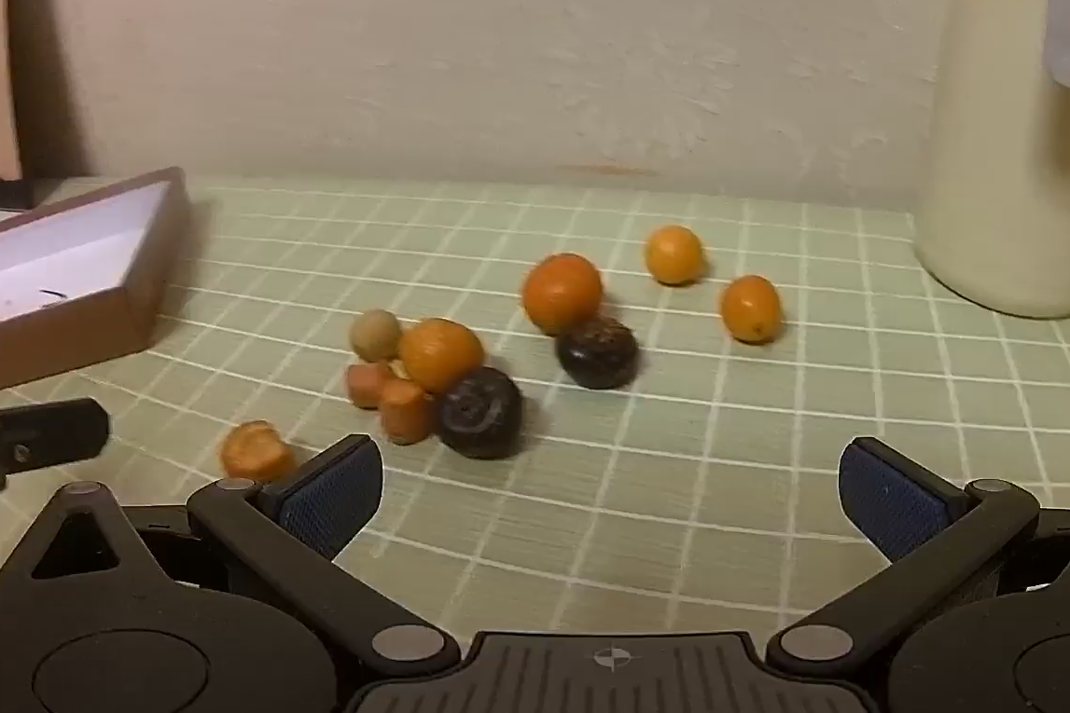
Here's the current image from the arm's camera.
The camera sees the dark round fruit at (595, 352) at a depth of 31.7 centimeters.
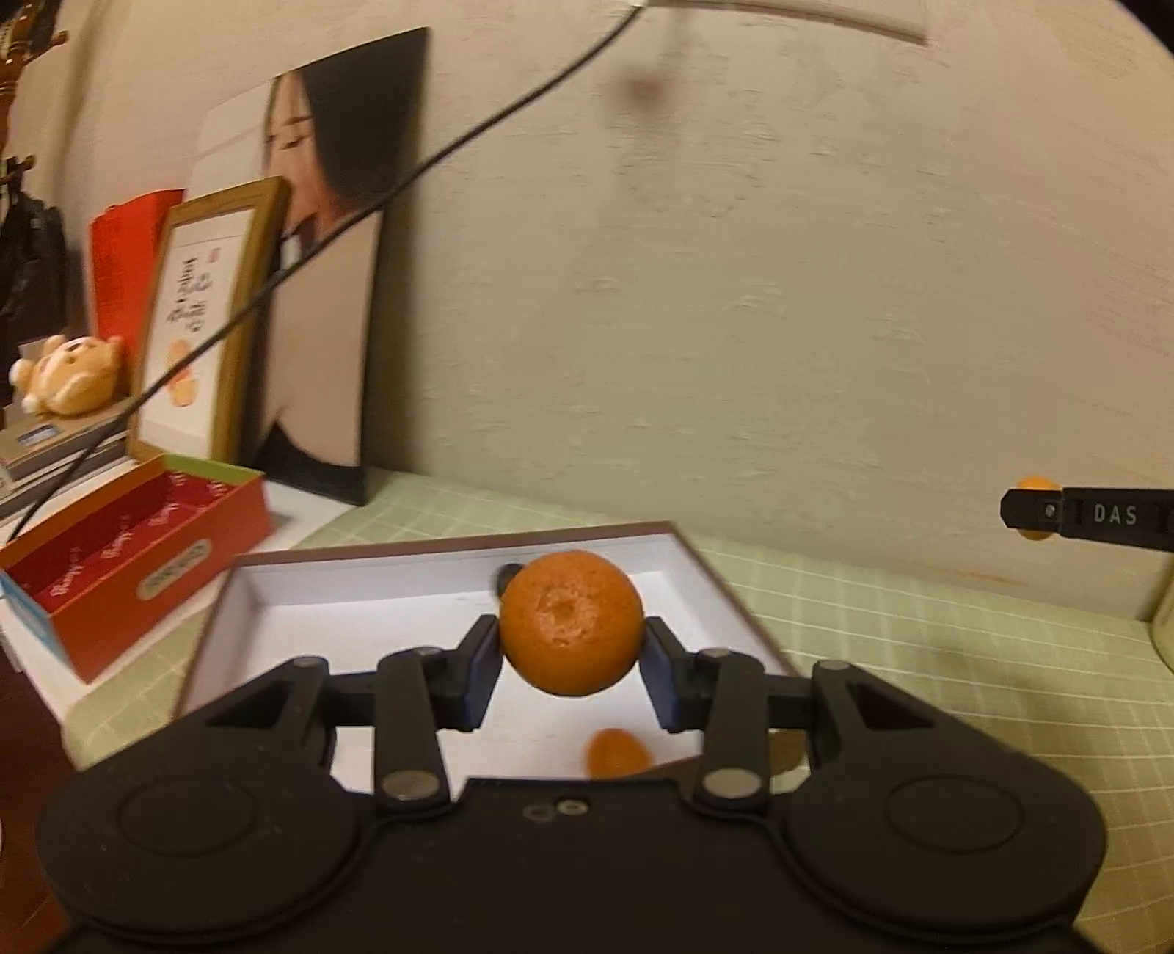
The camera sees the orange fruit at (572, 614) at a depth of 13.6 centimeters.
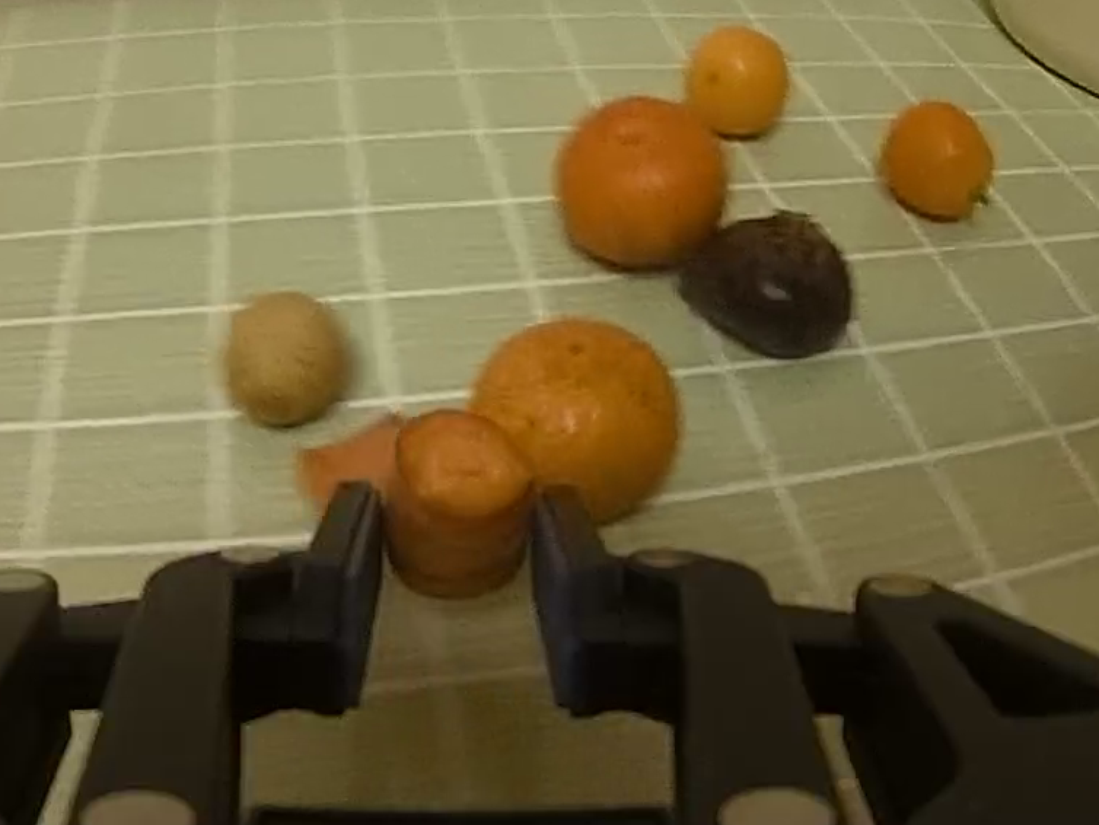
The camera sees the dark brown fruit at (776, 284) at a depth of 23.6 centimeters.
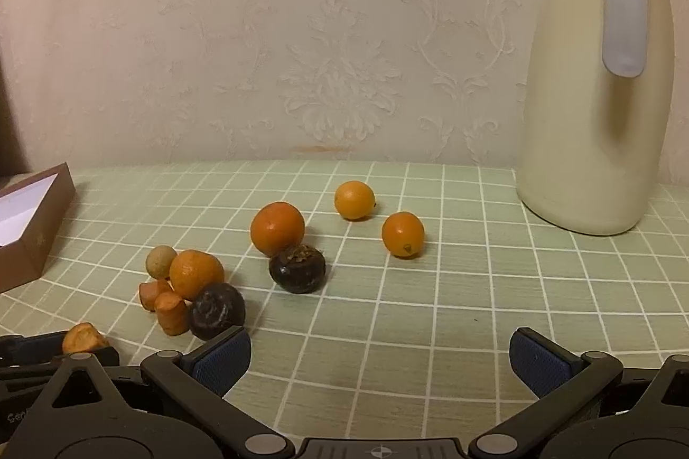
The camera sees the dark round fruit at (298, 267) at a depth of 26.0 centimeters.
